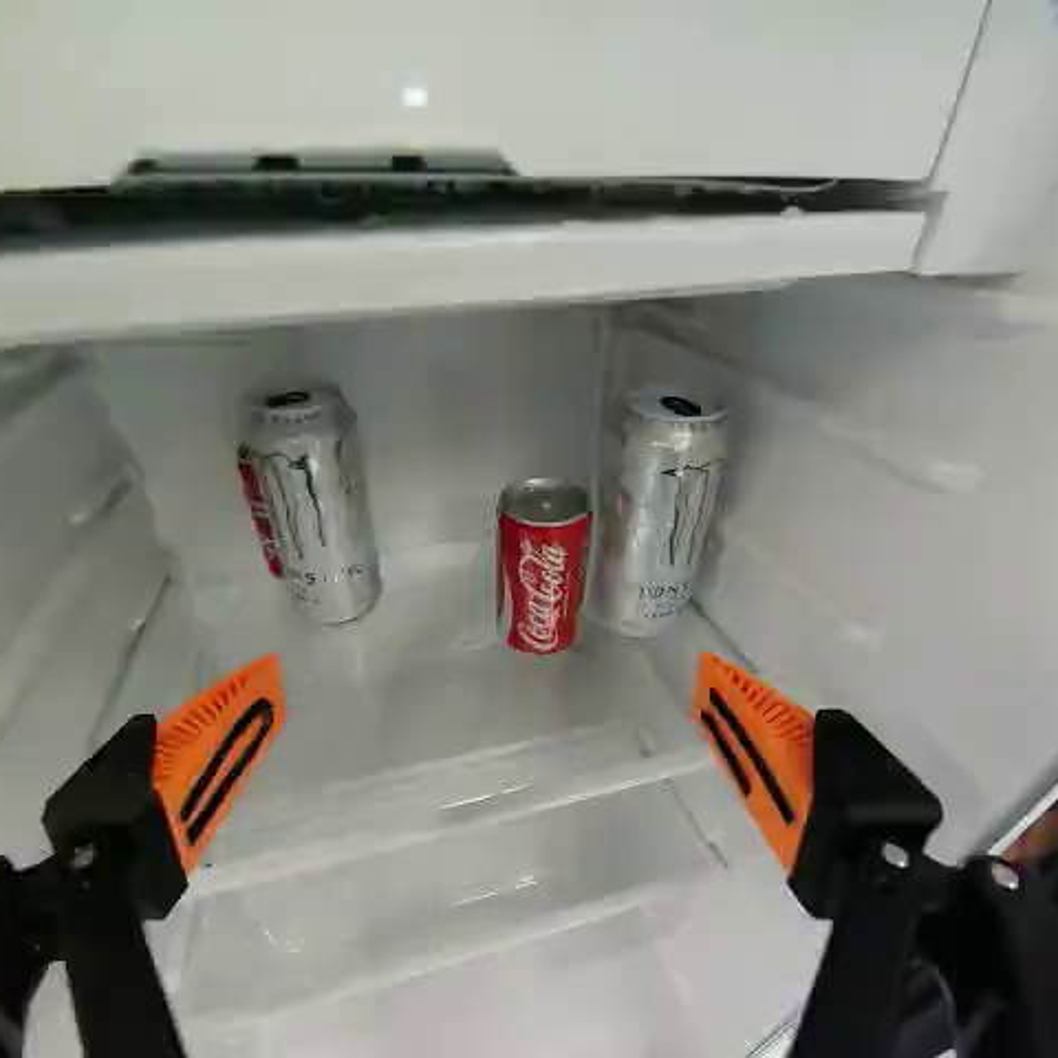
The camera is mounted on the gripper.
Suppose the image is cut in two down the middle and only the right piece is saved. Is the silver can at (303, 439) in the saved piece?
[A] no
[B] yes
A
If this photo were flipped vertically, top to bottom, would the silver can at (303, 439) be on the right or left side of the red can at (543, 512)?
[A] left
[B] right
A
